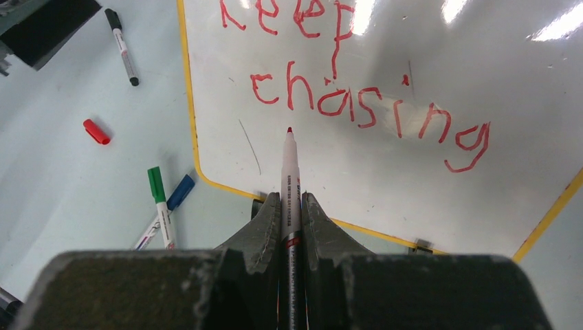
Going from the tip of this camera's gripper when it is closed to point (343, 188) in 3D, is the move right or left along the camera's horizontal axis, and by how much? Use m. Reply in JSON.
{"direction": "right", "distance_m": 0.043}

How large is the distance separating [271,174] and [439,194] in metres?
0.14

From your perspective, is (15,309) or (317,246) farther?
(15,309)

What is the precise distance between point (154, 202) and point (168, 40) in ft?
0.73

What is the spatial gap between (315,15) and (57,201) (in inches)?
14.57

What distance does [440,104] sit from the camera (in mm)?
194

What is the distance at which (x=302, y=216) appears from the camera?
0.388 ft

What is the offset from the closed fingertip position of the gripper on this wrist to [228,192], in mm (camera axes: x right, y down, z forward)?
(-71, 11, 173)

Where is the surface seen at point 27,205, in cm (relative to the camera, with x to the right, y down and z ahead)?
(-32.8, 4.8, 35.9)

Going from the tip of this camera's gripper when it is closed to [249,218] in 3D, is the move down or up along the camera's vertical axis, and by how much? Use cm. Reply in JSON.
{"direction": "down", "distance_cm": 3.8}

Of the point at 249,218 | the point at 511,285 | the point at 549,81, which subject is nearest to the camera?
the point at 511,285

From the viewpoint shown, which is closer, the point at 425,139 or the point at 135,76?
the point at 425,139

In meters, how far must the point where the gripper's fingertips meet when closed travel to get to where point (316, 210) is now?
0.04

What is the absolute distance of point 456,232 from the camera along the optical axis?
0.24 m

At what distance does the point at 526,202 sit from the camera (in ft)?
0.68

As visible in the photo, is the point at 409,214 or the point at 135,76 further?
the point at 135,76

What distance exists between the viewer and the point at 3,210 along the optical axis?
0.36 metres

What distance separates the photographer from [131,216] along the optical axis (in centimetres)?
33.3

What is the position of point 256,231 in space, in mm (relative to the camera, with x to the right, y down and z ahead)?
(-12, 21, 94)

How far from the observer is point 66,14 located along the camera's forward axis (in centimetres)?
24.8

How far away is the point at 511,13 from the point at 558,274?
0.23m

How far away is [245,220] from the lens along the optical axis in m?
0.31

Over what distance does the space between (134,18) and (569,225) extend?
1.873 ft

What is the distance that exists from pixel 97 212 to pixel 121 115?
12.5 cm

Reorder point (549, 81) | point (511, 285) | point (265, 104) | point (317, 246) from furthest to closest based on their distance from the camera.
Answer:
point (265, 104)
point (549, 81)
point (317, 246)
point (511, 285)

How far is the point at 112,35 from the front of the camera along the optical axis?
0.42 metres

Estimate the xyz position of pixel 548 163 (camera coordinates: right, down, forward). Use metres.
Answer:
(0.165, -0.002, 0.189)
